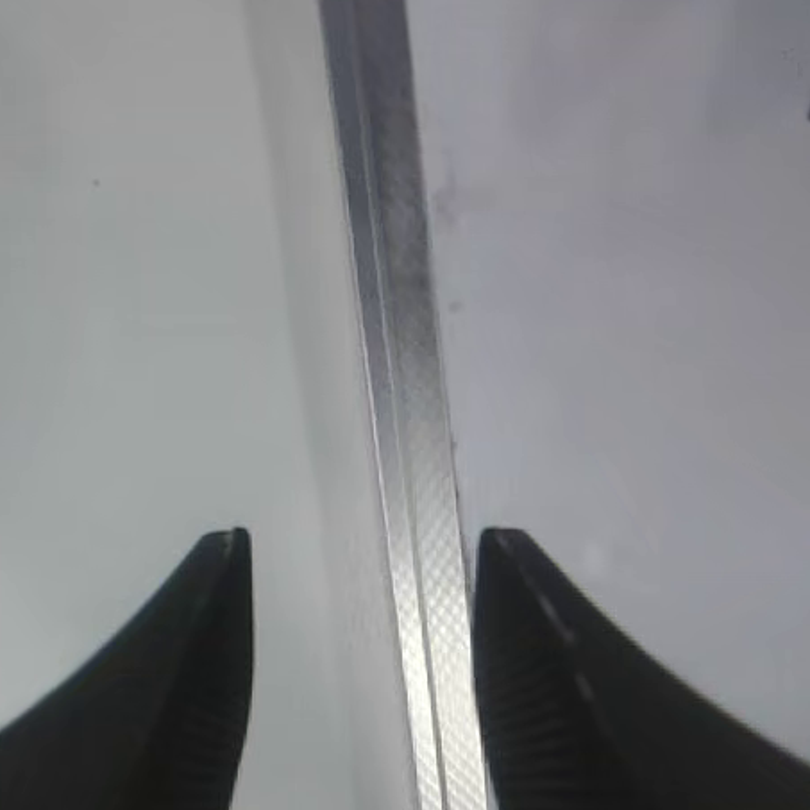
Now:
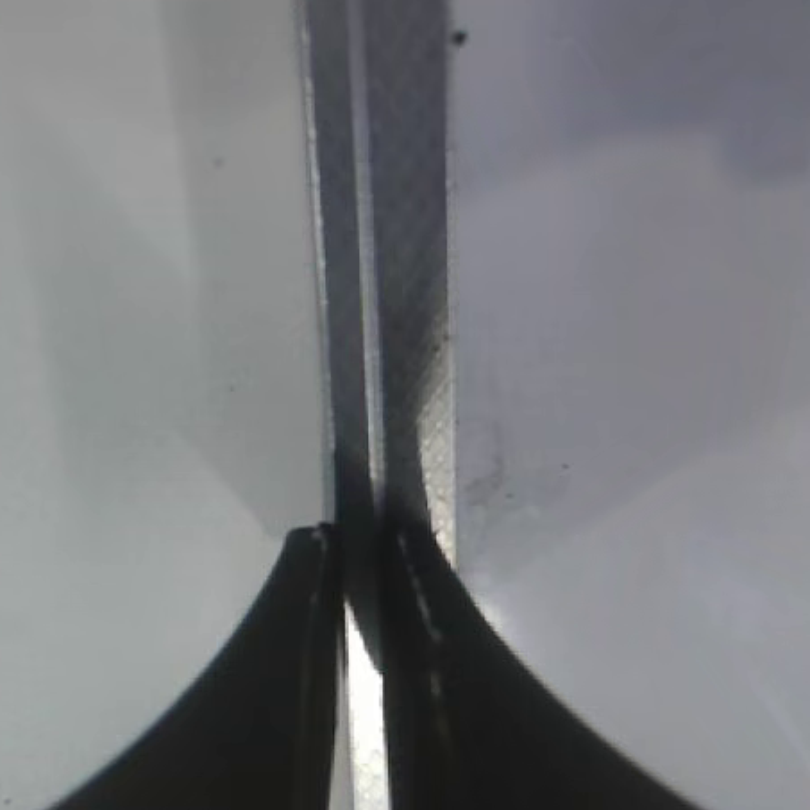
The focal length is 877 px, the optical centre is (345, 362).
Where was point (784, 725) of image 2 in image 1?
[699, 442]
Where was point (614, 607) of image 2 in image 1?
[556, 340]
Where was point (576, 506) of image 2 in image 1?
[520, 261]
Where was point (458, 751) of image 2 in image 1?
on the gripper
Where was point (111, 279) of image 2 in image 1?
[203, 105]
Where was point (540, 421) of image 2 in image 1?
[489, 195]
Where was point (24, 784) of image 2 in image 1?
[150, 479]
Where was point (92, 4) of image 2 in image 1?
out of view
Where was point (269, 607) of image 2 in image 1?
on the gripper
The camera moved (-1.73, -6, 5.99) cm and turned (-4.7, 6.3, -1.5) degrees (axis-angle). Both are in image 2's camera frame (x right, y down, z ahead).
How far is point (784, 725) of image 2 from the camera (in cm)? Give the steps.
In image 1: (699, 442)
Lens distortion: small
Corrected for the turn = (699, 442) rotated by (4.7, -6.3, 1.5) degrees = (589, 376)
Disparity in y = 376 - 725 = -349 px
Pixels from centre = 376 - 362 = 14 px
Depth = (focal length × move down - pixels from centre × move ahead) / disparity = (877 × (-6) - 14 × 5.99) / (-349) = (-5262 - 83.86) / (-349) = -5345.86 / (-349) = 15.3 cm
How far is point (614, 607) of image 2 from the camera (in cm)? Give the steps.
In image 1: (556, 340)
Lens distortion: small
Corrected for the turn = (556, 340) rotated by (4.7, -6.3, 1.5) degrees = (458, 273)
Disparity in y = 273 - 607 = -334 px
Pixels from centre = 273 - 362 = -89 px
Depth = (focal length × move down - pixels from centre × move ahead) / disparity = (877 × (-6) - (-89) × 5.99) / (-334) = (-5262 - (-533.11)) / (-334) = -4728.89 / (-334) = 14.2 cm
